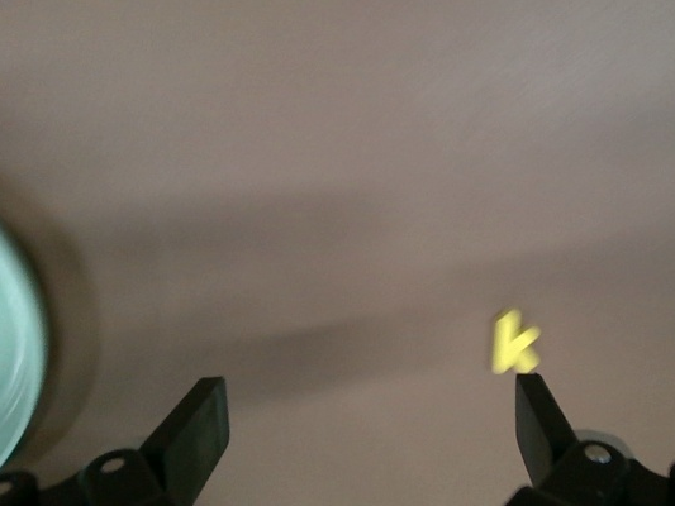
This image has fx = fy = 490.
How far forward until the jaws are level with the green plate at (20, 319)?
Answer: 98 millimeters
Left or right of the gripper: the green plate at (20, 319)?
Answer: left
